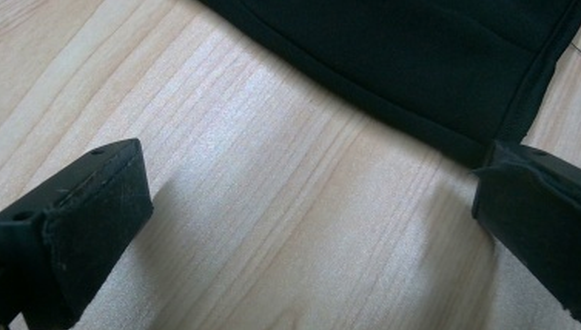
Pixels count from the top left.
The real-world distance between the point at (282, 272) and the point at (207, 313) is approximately 0.022 m.
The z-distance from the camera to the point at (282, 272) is 0.091 m.
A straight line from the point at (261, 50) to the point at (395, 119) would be 0.052 m long.
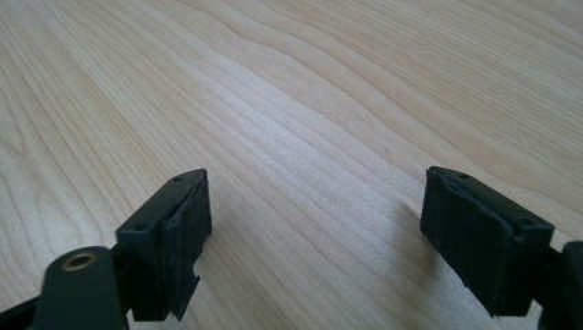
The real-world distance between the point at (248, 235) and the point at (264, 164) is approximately 0.029 m.
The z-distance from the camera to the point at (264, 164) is 0.117 m.
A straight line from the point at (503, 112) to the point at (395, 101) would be 0.047 m long.
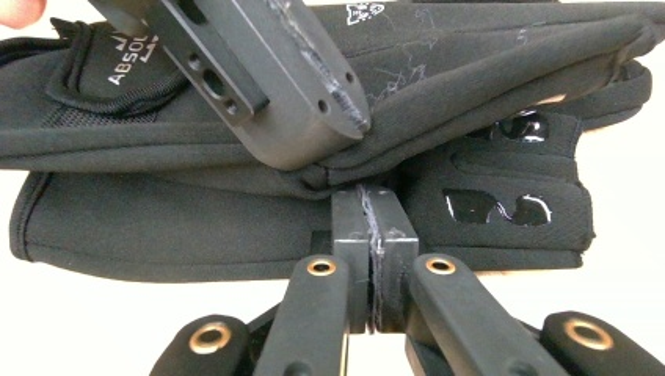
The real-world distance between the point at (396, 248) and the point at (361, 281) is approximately 0.011 m.
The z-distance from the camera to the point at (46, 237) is 0.122 m.
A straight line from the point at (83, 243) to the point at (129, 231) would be 0.019 m long.
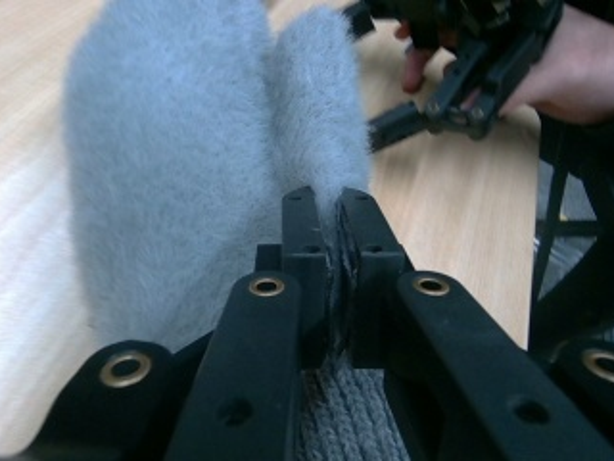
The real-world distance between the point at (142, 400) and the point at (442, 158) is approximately 0.265 m.
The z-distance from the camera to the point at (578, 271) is 0.399 m.
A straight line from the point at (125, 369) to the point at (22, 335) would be 0.114 m long.
